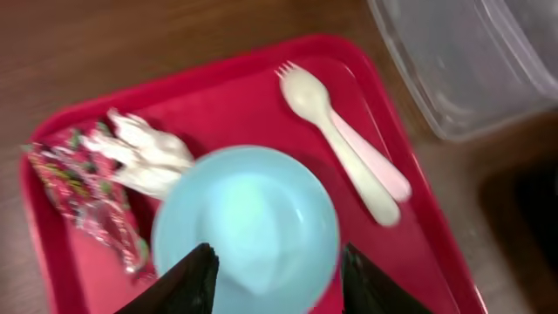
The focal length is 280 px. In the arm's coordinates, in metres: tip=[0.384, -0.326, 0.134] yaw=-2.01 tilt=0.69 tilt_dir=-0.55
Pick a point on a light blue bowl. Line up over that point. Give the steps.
Light blue bowl: at (248, 204)
Where the gripper would land: (263, 237)
Offset right in the picture ≈ -0.012 m
Offset up in the picture ≈ 0.026 m
Picture right, in the arm's axes = (cos(yaw), sin(yaw)) = (cos(-2.01), sin(-2.01)) = (-0.425, -0.905)
Picture up, in the arm's axes = (-sin(yaw), cos(yaw)) = (0.905, -0.425)
Move = offset right × picture right + offset up × picture up = -0.012 × (-0.425, -0.905) + 0.026 × (0.905, -0.425) = (0.029, 0.000) m
New position = tip + move = (0.384, -0.326) + (0.029, 0.000) = (0.413, -0.326) m
Distance to move = √(0.029² + 0.000²) = 0.029 m
Lined up already (within 0.02 m)? 0.029 ≥ 0.02, so no
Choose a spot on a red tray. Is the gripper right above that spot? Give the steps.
Red tray: at (218, 104)
Where the gripper would land: (263, 237)
Offset right in the picture ≈ -0.043 m
Offset up in the picture ≈ 0.115 m
Picture right, in the arm's axes = (cos(yaw), sin(yaw)) = (cos(-2.01), sin(-2.01)) = (-0.425, -0.905)
Picture up, in the arm's axes = (-sin(yaw), cos(yaw)) = (0.905, -0.425)
Move = offset right × picture right + offset up × picture up = -0.043 × (-0.425, -0.905) + 0.115 × (0.905, -0.425) = (0.122, -0.010) m
New position = tip + move = (0.384, -0.326) + (0.122, -0.010) = (0.506, -0.336) m
Distance to move = √(0.122² + (-0.010)²) = 0.122 m
Lined up (within 0.02 m)? 0.122 ≥ 0.02, so no
